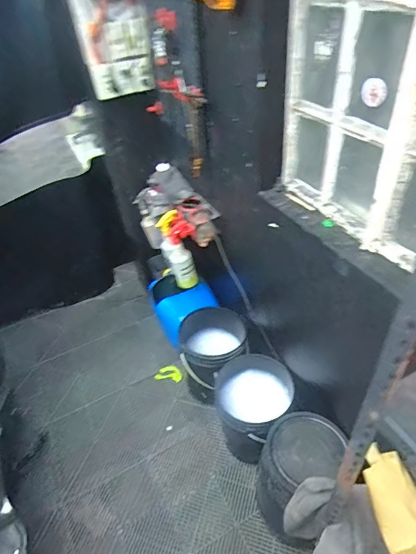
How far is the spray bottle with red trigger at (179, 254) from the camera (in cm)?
156.6
